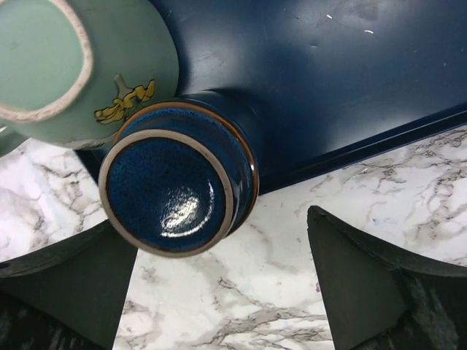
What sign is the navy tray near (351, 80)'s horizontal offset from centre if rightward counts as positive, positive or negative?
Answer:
positive
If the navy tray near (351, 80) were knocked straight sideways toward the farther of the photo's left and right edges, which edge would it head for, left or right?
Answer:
left
